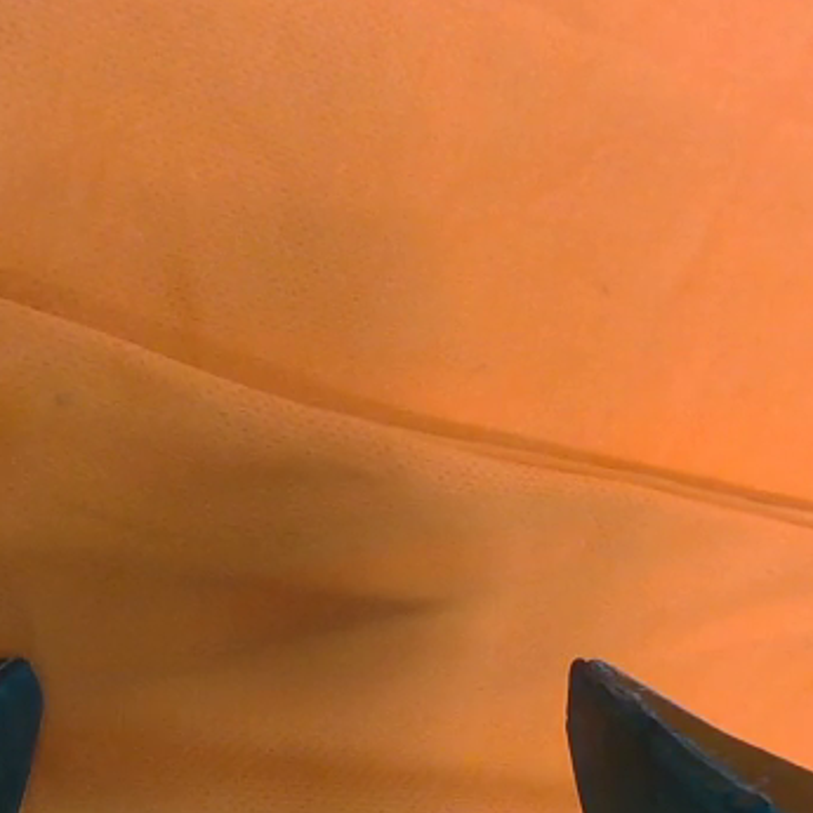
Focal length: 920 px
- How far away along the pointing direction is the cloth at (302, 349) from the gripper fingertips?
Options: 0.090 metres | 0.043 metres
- 0.043 metres
